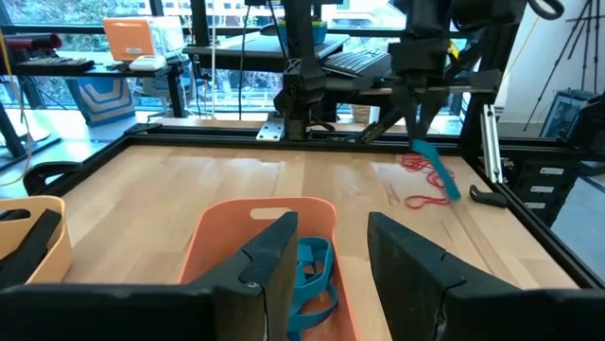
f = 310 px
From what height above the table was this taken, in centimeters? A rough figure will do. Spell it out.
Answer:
twenty-eight centimetres
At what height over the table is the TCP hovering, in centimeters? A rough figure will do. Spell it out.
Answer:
twenty-one centimetres
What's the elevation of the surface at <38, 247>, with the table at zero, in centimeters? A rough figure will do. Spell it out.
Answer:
six centimetres
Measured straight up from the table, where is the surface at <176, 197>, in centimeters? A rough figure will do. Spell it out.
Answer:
zero centimetres
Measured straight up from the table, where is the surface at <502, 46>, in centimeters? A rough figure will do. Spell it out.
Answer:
twenty-one centimetres
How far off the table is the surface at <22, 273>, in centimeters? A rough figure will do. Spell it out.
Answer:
five centimetres
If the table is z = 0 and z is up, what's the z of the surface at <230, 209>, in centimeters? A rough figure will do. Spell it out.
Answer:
seven centimetres
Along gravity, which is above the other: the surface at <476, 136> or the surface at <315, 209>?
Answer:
the surface at <315, 209>
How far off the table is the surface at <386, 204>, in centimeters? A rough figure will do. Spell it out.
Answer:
zero centimetres
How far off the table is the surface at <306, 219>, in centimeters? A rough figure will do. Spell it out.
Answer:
six centimetres
